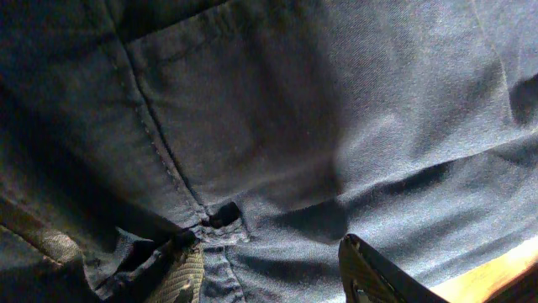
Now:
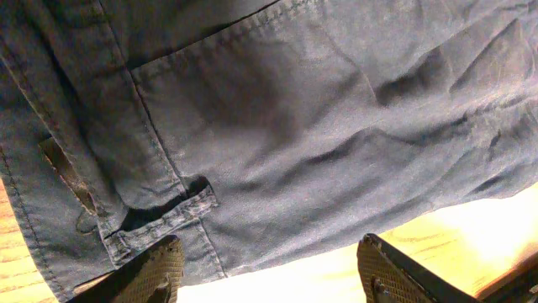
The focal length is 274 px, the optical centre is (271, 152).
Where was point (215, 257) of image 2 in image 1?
[241, 297]
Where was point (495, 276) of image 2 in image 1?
[512, 277]
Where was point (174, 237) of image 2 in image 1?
on the gripper
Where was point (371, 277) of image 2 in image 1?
on the gripper
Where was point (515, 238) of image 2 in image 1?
out of view
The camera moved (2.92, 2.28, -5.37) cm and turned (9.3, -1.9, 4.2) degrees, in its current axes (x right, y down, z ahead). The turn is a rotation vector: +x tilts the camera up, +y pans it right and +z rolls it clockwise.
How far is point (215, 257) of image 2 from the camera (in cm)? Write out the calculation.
Match in image 1: (241, 297)
Lens distortion: small
With the camera's turn undone = (241, 297) rotated by (-9.3, 1.9, -4.2) degrees = (261, 361)
Parallax in y = 361 - 257 = 104 px
Pixels from centre = 361 - 152 = 209 px
Depth = (focal length × move down - pixels from centre × move ahead) / parallax = (274 × 2.28 - 209 × (-5.37)) / 104 = (624.72 - (-1122.33)) / 104 = 1747.05 / 104 = 16.8 cm
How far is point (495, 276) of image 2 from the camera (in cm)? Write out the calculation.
Match in image 1: (512, 277)
Lens distortion: small
With the camera's turn undone = (512, 277) rotated by (-9.3, 1.9, -4.2) degrees = (563, 319)
Parallax in x = 563 - 495 = 68 px
Pixels from centre = 563 - 271 = 292 px
Depth = (focal length × move right - pixels from centre × move ahead) / parallax = (274 × 2.92 - 292 × (-5.37)) / 68 = (800.08 - (-1568.04)) / 68 = 2368.12 / 68 = 34.8 cm
